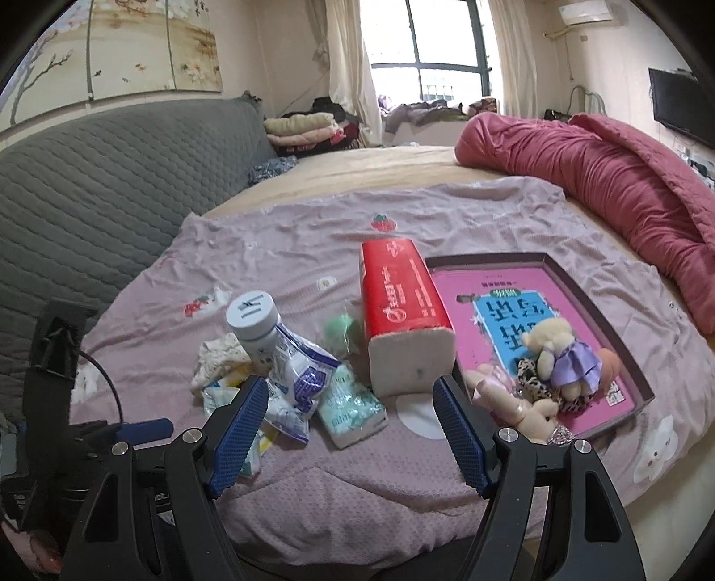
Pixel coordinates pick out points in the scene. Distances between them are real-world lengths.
I want to know how far point (313,341) is from point (258,445). No need to be exact.
Approximately 15 cm
Along the viewing direction, how far away is point (414,87)? No need to be exact.
Approximately 261 cm
In this photo, does point (313,341) lie less than 20 cm from the point the shot was taken from? Yes or no?
No
So how far away from us is point (355,449) in this picture? No need to be exact.
Approximately 22 cm
Tell me how far it is between point (144,289) and point (352,510). No need to be exact.
Approximately 62 cm
